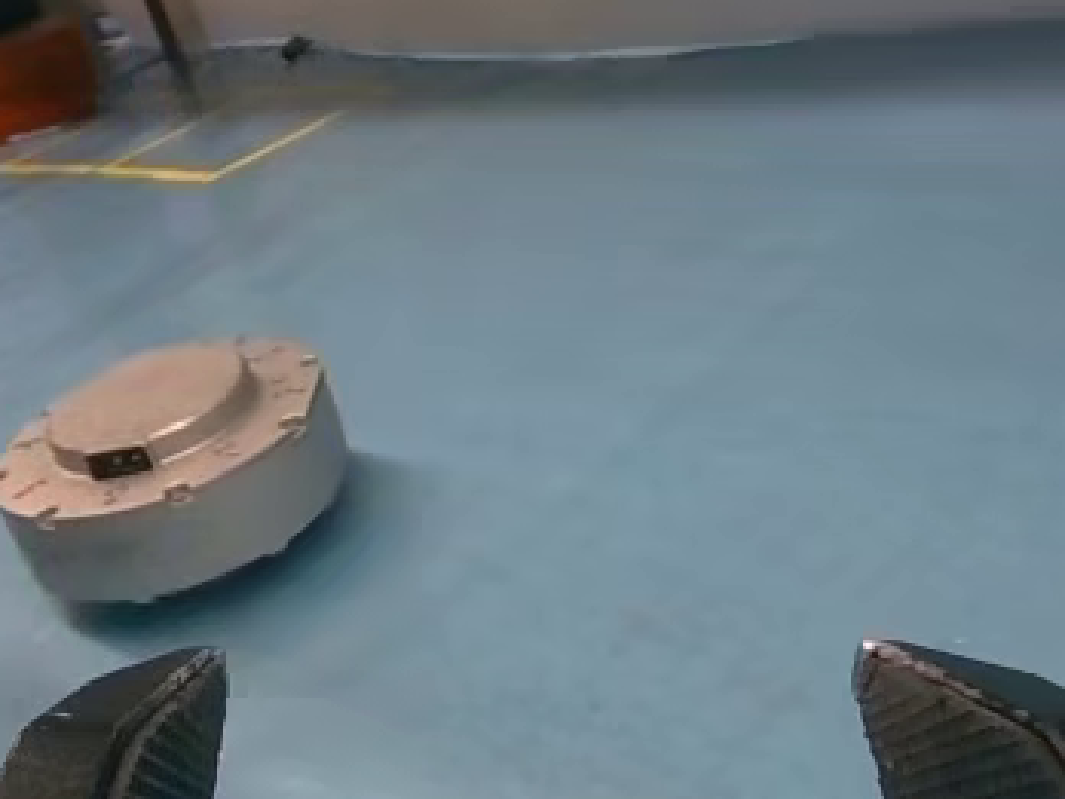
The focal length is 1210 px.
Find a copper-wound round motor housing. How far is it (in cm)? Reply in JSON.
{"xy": [172, 472], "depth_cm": 29.7}
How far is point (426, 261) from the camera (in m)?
0.486
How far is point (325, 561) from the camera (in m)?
0.318
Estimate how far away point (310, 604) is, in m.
0.303
